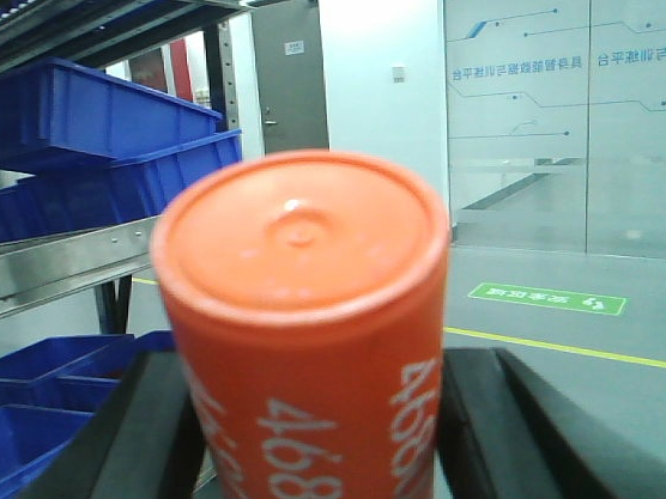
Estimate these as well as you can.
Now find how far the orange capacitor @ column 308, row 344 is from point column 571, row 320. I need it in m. 3.860 m
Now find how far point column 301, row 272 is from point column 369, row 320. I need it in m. 0.012 m
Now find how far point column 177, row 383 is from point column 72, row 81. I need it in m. 1.185 m
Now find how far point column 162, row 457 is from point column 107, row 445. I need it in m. 0.009 m
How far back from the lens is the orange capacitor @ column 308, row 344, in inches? 2.9 in
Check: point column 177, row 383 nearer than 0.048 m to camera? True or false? false
